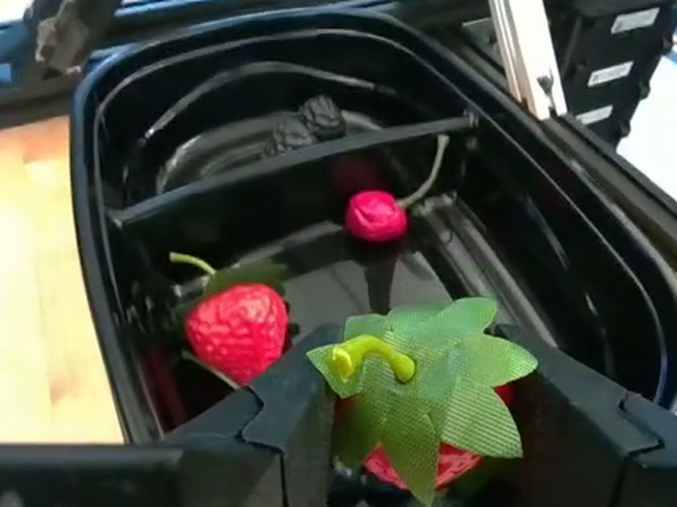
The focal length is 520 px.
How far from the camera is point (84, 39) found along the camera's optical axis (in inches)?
10.06

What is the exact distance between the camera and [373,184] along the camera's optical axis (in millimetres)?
211

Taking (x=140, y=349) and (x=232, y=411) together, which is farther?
(x=140, y=349)

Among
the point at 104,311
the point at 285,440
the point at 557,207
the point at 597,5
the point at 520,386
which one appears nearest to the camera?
the point at 285,440

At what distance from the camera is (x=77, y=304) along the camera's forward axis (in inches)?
7.92

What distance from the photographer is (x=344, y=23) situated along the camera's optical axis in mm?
241

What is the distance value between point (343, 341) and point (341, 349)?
0.39 inches

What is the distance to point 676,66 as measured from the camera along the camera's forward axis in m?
1.742

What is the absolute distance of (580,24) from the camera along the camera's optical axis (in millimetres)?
357

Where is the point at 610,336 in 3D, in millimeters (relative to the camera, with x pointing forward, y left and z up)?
(160, -87, -27)

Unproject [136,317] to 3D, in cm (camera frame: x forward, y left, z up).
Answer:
(16.1, 6.1, -1.9)

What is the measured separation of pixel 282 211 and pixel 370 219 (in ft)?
0.113

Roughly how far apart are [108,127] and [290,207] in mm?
77

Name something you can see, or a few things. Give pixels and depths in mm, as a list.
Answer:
- red strawberry (237, 330): 161 mm
- green leaves (456, 370): 78 mm
- dark berry (312, 119): 238 mm
- small pink-red berry (375, 216): 205 mm

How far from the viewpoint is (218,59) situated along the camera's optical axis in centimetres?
23.3

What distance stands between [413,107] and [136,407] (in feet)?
0.576

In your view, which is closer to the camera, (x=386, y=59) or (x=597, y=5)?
(x=386, y=59)

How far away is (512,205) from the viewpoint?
19.5 cm
